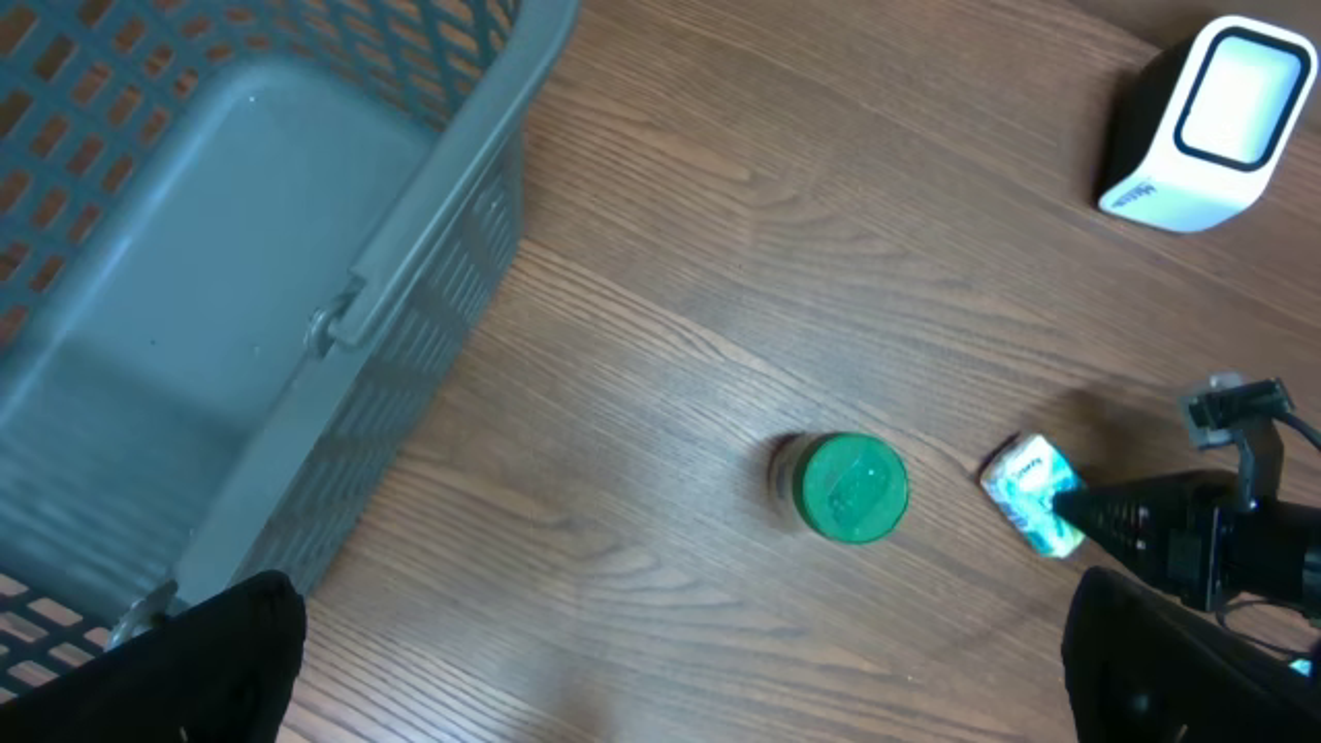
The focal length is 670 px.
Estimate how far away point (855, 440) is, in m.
0.397
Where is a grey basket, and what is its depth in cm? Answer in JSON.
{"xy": [259, 246], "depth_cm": 46.1}
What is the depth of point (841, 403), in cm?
48.6
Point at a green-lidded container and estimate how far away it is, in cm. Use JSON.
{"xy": [836, 471], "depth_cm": 39.4}
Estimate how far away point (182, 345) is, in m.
0.449
